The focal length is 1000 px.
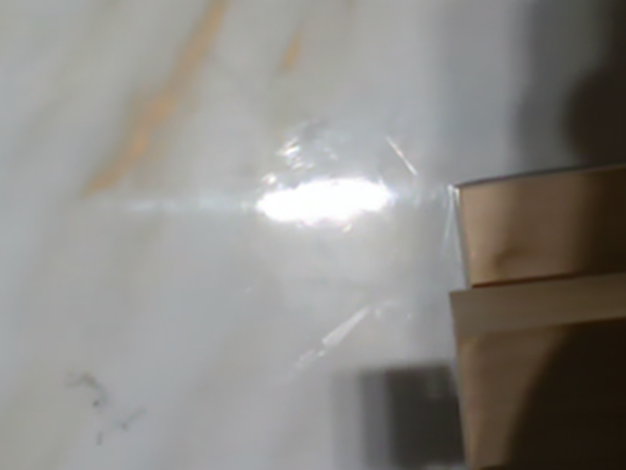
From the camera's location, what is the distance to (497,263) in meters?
0.22

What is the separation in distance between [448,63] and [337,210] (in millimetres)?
49

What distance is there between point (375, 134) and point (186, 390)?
87mm

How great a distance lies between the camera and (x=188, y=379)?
28.0cm

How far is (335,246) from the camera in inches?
10.79

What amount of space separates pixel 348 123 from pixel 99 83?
2.65 inches

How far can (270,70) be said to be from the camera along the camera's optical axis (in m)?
0.27

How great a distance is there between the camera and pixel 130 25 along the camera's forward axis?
276 mm

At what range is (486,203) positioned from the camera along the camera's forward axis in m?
0.22

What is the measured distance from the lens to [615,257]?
0.22 m

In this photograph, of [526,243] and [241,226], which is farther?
[241,226]

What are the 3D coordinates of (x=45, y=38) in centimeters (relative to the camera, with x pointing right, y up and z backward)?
(-7.0, 5.2, -27.9)

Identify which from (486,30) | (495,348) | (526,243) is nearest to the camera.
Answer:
(495,348)

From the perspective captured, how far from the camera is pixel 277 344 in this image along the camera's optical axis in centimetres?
27.7

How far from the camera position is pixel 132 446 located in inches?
11.15

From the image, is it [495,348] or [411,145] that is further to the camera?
[411,145]

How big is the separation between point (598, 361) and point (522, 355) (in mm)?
12

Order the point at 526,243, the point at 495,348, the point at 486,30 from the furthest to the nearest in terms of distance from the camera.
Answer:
the point at 486,30
the point at 526,243
the point at 495,348

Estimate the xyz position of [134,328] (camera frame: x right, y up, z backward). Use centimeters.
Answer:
(-4.8, -2.6, -28.1)

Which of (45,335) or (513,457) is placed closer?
(513,457)

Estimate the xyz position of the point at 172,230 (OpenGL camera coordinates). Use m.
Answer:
(-0.038, 0.001, -0.278)

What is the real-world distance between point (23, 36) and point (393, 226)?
110 millimetres
